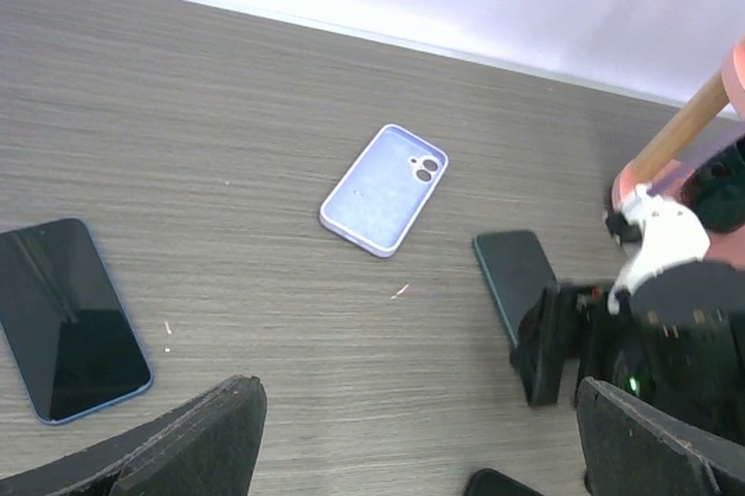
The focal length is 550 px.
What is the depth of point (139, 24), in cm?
51.0
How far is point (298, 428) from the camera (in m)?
0.395
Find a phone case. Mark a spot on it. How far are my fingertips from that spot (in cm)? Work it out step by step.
Where the fingertips would meet: at (420, 393), depth: about 14.9 cm
Phone case: at (380, 197), depth: about 51.3 cm
Forward = object depth - fingertip depth = 51.3 - 14.9 = 36.4 cm
Right of the fingertips: about -4.6 cm
Down from the fingertips: about -13.9 cm
Distance = sqrt(forward^2 + right^2 + down^2) = sqrt(36.4^2 + (-4.6)^2 + (-13.9)^2) = 39.2 cm
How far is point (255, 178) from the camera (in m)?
0.478
